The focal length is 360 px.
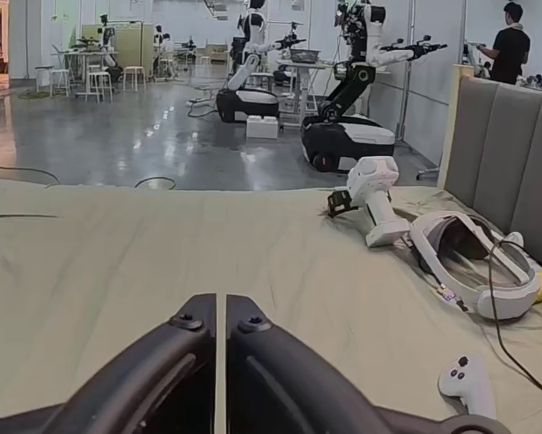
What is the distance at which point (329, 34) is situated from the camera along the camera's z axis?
5117mm

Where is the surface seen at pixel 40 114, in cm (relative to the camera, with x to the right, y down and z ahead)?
(-286.8, -118.0, 369.0)

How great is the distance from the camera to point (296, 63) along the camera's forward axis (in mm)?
3674

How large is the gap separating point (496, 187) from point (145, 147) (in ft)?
8.912

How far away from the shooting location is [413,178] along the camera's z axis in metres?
2.596

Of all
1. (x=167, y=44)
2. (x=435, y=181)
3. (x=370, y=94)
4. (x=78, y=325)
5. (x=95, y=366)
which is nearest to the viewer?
(x=95, y=366)

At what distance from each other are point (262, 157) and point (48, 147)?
1865 millimetres

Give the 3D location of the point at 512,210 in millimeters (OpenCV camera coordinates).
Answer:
(583, 14, 750)

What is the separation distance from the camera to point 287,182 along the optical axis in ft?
7.854

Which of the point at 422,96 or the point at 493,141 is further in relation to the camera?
the point at 422,96

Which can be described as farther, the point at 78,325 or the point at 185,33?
the point at 185,33

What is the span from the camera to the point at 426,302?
0.588 meters

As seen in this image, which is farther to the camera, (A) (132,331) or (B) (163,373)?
(A) (132,331)

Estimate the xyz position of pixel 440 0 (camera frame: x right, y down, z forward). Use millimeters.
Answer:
(1427, -1626, 2299)

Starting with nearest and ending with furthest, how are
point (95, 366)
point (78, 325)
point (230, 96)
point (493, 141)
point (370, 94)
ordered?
point (95, 366)
point (78, 325)
point (493, 141)
point (230, 96)
point (370, 94)

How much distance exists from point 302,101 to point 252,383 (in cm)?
412.0

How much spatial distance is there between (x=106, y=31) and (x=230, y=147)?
460.0cm

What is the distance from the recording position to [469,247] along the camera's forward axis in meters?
0.684

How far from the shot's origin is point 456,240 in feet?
2.326

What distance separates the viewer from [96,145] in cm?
283.3

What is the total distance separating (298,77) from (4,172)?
3.297 m

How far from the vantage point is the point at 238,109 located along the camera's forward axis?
146.47 inches

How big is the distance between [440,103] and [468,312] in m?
2.500
